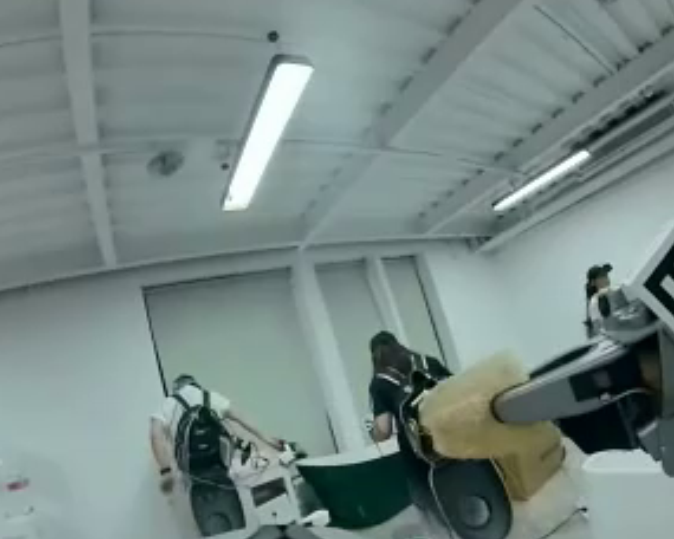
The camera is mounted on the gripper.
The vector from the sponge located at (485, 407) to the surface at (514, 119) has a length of 343 cm.
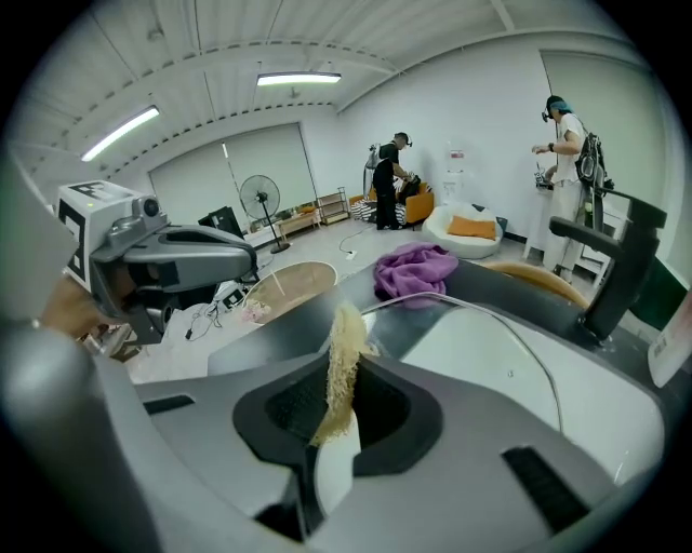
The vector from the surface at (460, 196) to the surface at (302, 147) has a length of 356 cm.
